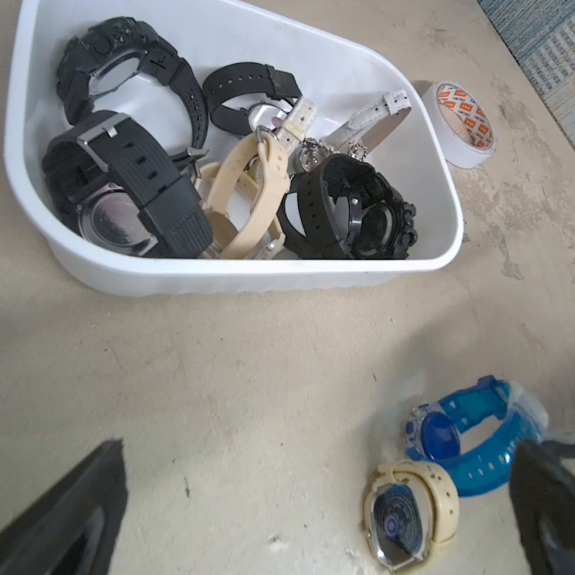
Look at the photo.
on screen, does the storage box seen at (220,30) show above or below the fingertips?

above

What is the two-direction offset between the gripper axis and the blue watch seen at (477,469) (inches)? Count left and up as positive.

-3.1, -3.9

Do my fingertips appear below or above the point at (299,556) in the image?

above

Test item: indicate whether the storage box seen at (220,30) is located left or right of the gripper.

left

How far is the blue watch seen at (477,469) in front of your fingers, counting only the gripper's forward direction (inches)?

2.4

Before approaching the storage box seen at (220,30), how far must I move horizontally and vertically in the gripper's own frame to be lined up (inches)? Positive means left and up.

2.4, 3.3

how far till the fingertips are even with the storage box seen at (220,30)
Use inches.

8.2

